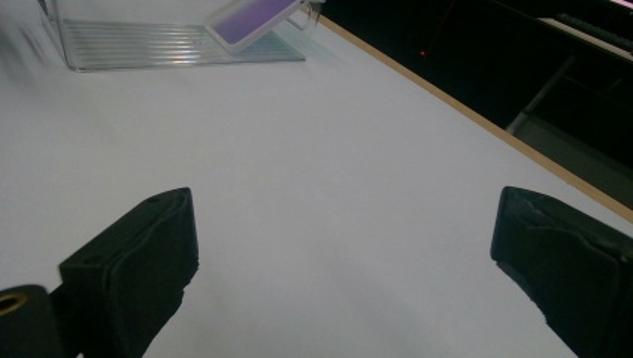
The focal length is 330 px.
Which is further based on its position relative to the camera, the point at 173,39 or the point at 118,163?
the point at 173,39

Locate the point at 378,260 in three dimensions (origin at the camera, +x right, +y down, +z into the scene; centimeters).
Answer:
(4.0, 5.2, 20.8)

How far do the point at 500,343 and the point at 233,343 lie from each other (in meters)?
0.153

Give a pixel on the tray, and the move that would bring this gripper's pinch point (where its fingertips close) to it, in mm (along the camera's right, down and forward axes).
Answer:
(150, 45), offset (-173, -138, 206)

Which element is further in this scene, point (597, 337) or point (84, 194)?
point (84, 194)

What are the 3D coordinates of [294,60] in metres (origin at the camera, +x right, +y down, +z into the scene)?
(-0.026, -0.146, 0.399)

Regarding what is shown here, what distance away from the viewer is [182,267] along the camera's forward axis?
7.4 centimetres

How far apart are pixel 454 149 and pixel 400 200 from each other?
0.134 m

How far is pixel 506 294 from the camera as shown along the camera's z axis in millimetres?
218

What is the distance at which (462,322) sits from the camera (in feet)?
0.625

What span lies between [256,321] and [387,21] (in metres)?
2.041

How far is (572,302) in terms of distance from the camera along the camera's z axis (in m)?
0.067

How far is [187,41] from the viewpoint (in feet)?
1.141

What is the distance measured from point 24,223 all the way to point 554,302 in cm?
21.4

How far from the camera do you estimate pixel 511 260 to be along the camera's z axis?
8.3cm

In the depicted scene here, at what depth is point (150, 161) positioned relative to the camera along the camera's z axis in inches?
8.28

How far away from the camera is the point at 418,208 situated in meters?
0.260

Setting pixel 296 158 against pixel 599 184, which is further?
pixel 599 184
